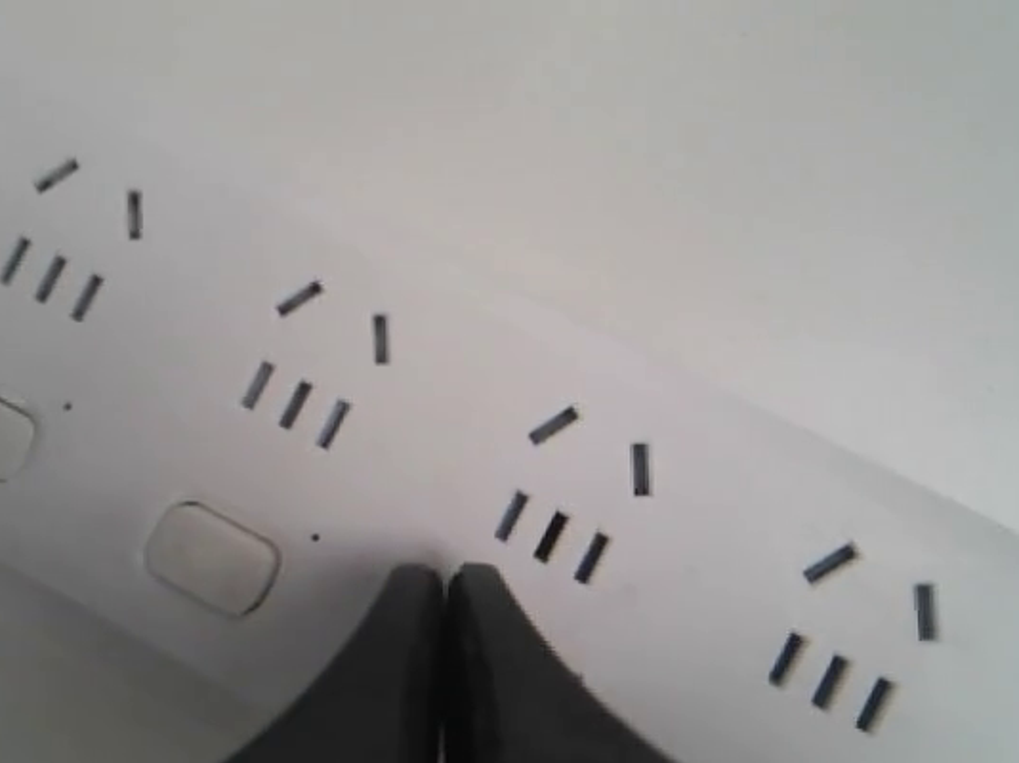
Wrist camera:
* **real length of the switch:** 19 millimetres.
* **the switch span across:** 12 millimetres.
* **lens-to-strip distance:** 136 millimetres.
